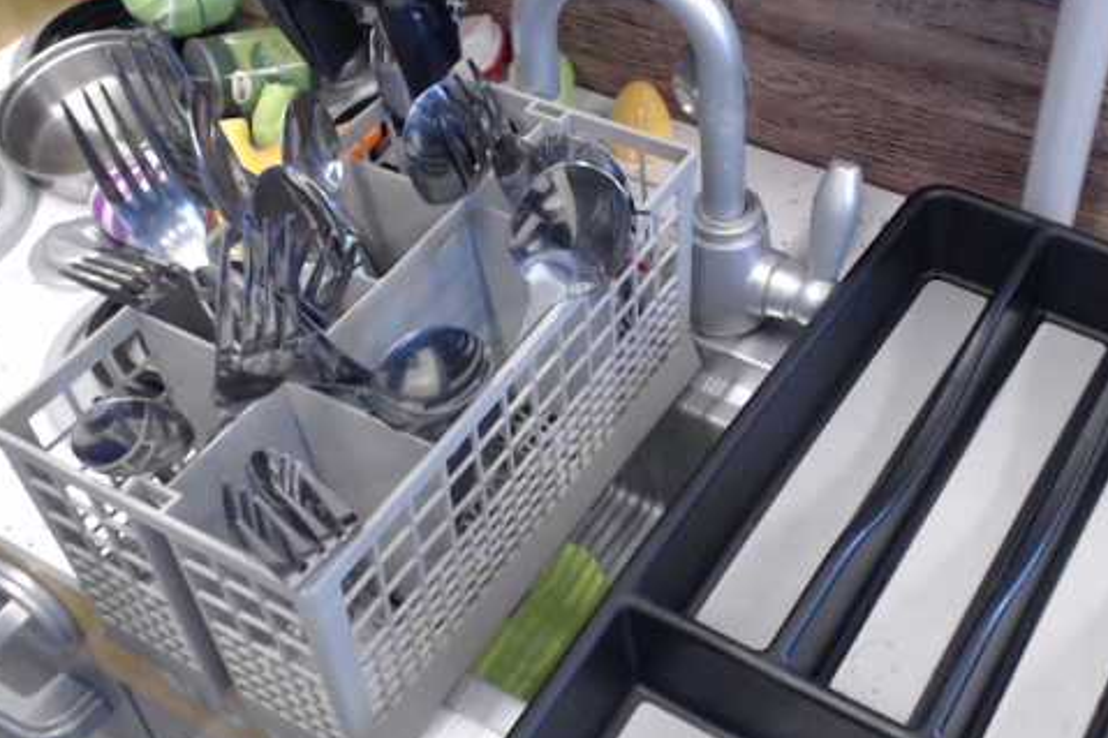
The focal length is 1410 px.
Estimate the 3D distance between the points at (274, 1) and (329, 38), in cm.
3.3
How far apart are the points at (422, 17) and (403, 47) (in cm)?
1.5
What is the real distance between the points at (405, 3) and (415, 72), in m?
0.036
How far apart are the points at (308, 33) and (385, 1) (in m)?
0.063
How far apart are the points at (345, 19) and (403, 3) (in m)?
0.079
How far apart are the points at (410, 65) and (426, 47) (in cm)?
1.1
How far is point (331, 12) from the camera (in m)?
0.582
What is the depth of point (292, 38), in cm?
57.3
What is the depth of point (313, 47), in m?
0.578
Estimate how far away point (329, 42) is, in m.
0.586
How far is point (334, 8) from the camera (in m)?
0.583
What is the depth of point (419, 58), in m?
0.547
